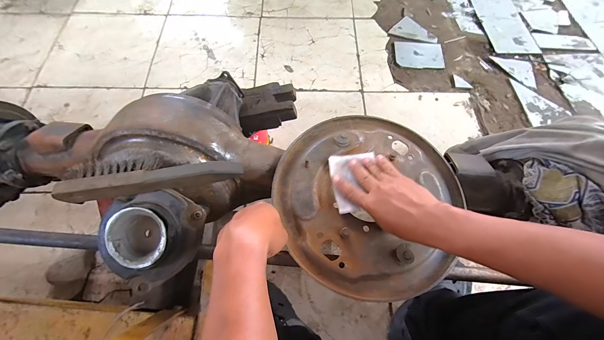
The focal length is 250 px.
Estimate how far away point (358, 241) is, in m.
0.39
